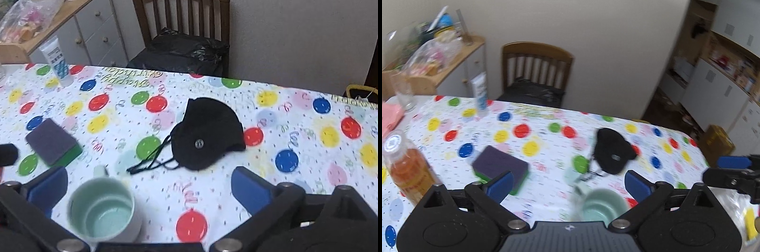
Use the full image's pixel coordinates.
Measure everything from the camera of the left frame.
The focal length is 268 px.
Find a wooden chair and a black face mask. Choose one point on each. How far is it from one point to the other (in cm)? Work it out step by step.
Wooden chair: pixel (182, 23), depth ≈ 116.4 cm
Black face mask: pixel (205, 136), depth ≈ 40.8 cm
Offset across the image ≈ 42.4 cm
Depth offset = 116.4 − 40.8 = 75.6 cm
Total distance = √(offset across the image² + depth offset²) = √(42.4² + 75.6²) = 86.7 cm
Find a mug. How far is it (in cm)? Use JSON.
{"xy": [103, 215], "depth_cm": 34.6}
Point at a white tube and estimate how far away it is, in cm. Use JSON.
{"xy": [58, 65], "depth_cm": 58.5}
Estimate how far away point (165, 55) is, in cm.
108.6
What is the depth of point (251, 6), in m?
1.021
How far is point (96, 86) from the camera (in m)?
0.594
